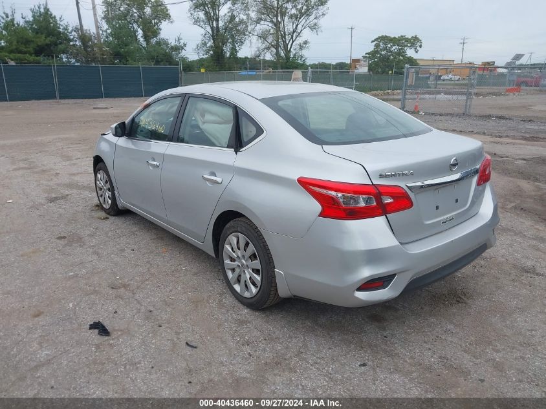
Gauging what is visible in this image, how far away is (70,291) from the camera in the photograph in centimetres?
367

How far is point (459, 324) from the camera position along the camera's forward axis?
3.15 metres

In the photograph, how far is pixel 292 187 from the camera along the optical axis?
111 inches

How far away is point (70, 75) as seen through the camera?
95.7 ft

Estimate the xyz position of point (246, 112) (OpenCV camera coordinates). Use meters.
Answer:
(-0.21, -0.71, 3.38)

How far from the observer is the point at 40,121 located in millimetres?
16802

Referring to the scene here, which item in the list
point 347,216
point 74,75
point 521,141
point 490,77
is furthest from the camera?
point 74,75

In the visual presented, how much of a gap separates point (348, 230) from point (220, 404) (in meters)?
1.20

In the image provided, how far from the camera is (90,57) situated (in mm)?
38572

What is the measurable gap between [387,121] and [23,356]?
3.10 meters

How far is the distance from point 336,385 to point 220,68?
2083 inches

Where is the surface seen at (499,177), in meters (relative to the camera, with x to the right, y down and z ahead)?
(3.64, -0.44, 7.13)

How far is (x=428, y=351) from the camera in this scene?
9.35 feet

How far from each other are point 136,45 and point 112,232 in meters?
43.4

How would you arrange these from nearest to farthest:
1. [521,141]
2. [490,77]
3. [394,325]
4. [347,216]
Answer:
[347,216] < [394,325] < [521,141] < [490,77]

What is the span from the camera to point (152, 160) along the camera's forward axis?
13.9 feet

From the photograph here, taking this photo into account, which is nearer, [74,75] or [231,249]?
[231,249]

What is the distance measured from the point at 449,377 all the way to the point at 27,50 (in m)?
43.2

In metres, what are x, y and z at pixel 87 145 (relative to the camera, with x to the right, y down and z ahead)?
(-4.67, -1.50, 11.15)

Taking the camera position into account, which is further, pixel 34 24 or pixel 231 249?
pixel 34 24

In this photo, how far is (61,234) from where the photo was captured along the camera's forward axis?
16.3 feet

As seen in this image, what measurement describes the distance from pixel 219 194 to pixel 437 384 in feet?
6.36

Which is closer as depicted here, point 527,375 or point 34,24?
point 527,375
